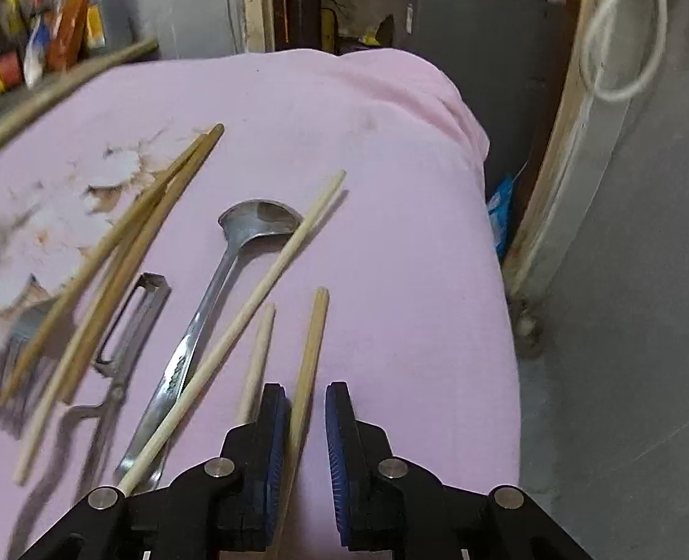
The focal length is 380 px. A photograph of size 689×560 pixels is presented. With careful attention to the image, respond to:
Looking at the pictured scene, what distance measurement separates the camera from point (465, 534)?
0.063 metres

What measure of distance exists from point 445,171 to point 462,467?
0.574 feet

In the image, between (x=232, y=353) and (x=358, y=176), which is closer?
(x=232, y=353)

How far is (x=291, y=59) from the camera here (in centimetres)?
38.0

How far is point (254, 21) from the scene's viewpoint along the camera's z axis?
2.096ft

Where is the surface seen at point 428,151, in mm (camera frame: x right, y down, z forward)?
(58, -87, 243)

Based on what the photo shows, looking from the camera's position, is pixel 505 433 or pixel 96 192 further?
pixel 96 192

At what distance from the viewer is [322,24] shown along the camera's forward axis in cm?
143.5

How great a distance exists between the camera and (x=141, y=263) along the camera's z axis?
0.557 feet

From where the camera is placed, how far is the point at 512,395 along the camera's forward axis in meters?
0.136

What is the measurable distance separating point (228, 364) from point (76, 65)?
0.828 metres

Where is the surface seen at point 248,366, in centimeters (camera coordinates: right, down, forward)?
(-3.5, 3.1, 13.3)

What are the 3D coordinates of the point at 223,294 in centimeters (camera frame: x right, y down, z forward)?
(-5.1, 0.6, 15.5)

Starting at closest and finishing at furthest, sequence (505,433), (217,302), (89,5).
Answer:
(505,433) → (217,302) → (89,5)

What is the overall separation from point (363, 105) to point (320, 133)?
6.0 cm

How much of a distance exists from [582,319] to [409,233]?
2.821 feet

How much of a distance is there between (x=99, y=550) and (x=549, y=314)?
1.159 m

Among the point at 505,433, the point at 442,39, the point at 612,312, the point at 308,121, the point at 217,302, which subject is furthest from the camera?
the point at 442,39

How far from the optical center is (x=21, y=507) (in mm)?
82

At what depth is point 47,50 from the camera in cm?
50.9

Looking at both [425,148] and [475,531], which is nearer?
[475,531]

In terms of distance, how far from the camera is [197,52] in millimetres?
682

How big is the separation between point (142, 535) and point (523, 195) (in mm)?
1121
